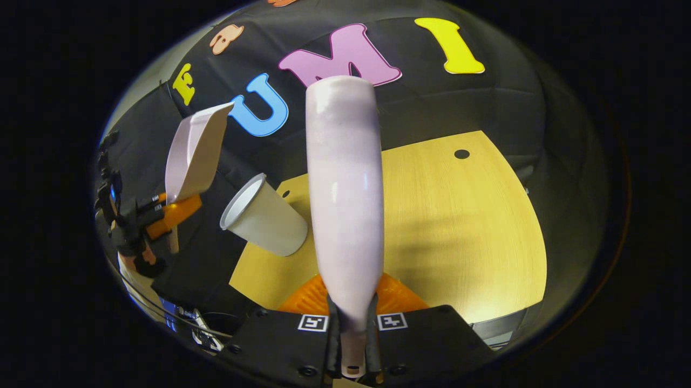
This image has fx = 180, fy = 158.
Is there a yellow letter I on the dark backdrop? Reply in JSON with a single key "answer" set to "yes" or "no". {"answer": "yes"}
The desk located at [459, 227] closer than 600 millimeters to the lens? Yes
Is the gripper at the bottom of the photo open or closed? It is closed around the narrow end of a long pale object.
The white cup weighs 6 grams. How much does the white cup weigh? The white cup weighs 6 grams.
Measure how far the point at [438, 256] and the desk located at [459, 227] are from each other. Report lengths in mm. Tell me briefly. I'd say 91 millimeters.
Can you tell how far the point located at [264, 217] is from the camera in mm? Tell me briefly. 448 millimeters from the camera.
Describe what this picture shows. A fisheye view from a gripper holding a long pale object above a light wooden table, with a white cup, another gripper holding a pale scoop-like object on the left, and colourful letters on a dark backdrop.
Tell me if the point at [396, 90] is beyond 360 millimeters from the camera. Yes
